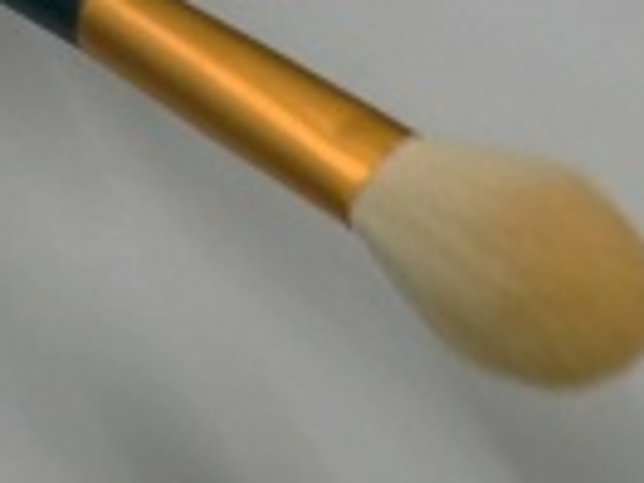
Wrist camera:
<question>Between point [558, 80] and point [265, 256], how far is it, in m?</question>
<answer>0.076 m</answer>
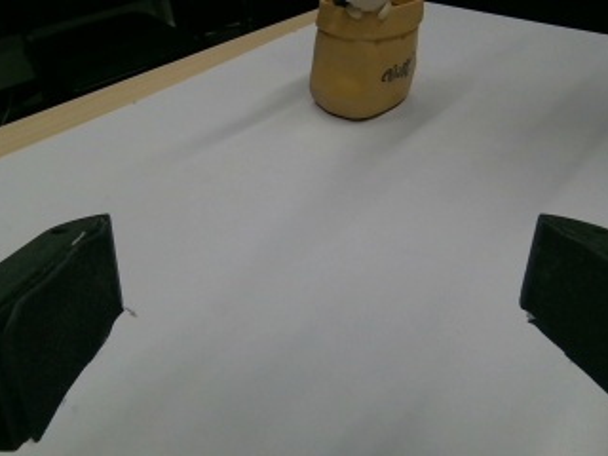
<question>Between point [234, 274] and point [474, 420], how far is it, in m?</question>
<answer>0.125 m</answer>
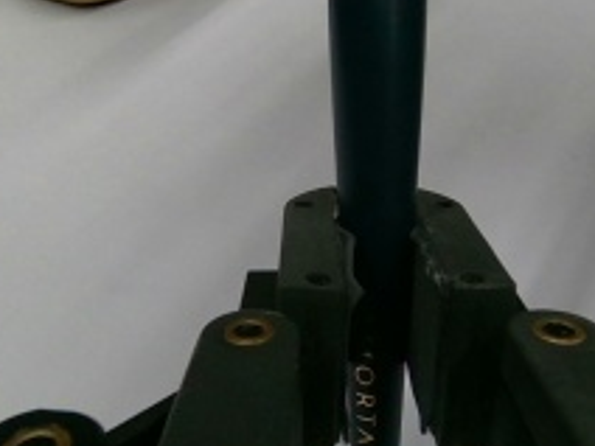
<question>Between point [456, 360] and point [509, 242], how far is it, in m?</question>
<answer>0.101 m</answer>
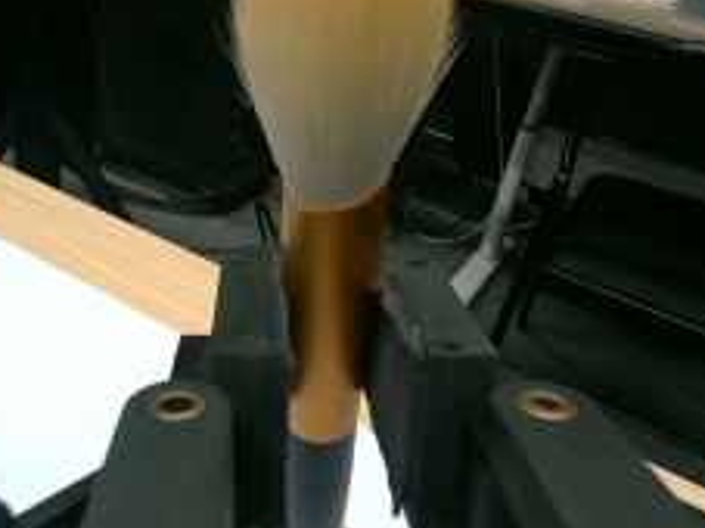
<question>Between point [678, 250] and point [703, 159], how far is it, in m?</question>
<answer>0.221 m</answer>
